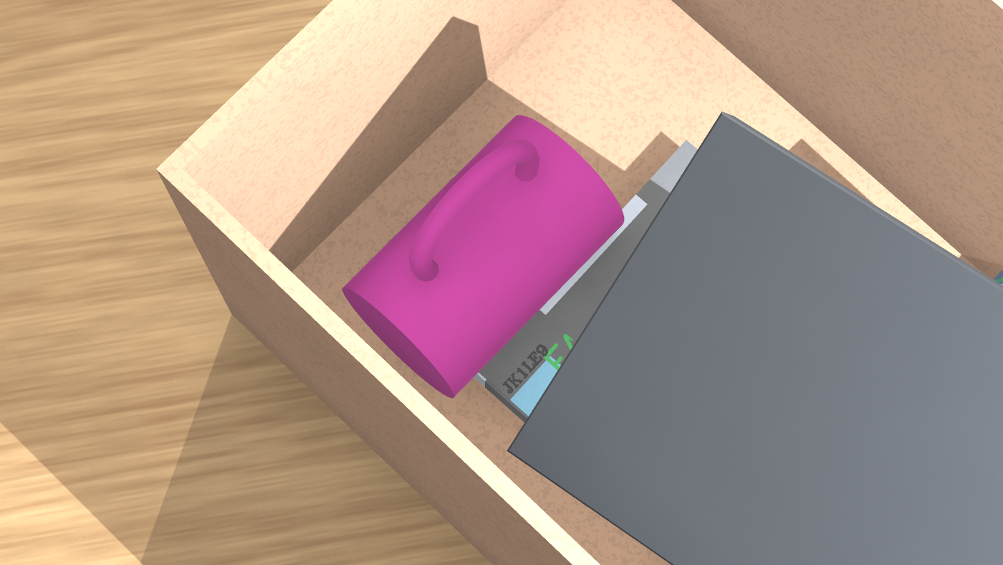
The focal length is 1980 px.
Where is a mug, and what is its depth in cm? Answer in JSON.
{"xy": [485, 254], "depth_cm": 84.5}
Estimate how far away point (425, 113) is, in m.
0.89
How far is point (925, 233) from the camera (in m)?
0.92
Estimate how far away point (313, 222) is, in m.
0.88
